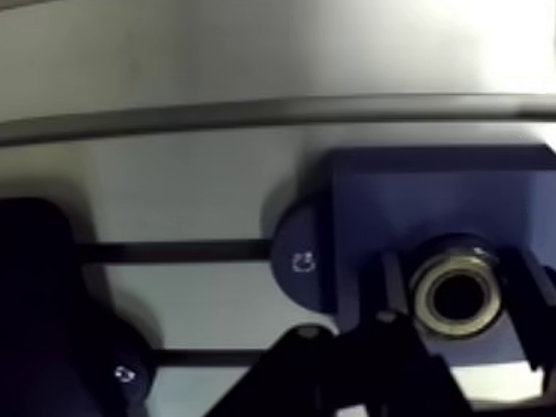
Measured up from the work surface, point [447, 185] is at 2.4 centimetres.
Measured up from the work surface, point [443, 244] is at 2.8 centimetres.
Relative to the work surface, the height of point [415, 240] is 2.5 centimetres.
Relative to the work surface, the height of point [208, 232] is 0.0 centimetres.
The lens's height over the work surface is 17.9 centimetres.
